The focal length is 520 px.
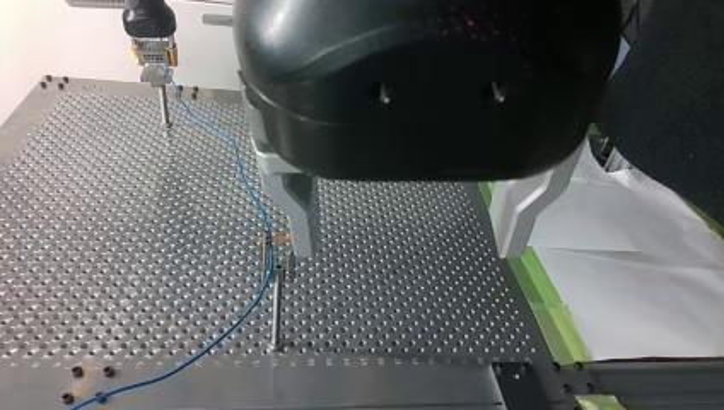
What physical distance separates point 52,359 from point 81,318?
0.056 meters

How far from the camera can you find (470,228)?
80.9 centimetres

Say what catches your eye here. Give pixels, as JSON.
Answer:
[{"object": "cable", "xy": [246, 181]}, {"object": "post", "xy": [275, 289]}]

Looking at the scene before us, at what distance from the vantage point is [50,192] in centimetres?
74.1

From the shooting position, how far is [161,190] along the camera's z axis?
30.63 inches

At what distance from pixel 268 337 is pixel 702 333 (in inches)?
22.60

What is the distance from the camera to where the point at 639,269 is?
79.1 centimetres

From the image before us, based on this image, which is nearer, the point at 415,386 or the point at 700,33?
the point at 415,386

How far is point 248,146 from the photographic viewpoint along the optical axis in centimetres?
90.6

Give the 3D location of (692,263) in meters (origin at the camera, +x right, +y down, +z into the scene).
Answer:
(0.512, 0.067, 0.822)

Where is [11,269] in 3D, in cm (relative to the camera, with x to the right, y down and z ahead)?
(-42.7, 5.7, 62.2)

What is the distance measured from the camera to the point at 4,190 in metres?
0.729

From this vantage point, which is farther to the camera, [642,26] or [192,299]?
[642,26]

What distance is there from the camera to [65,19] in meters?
1.319

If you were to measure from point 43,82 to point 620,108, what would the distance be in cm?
113.4

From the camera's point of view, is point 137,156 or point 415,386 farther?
point 137,156

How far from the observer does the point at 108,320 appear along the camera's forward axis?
1.920ft

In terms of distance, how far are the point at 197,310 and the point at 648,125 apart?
88.6 cm
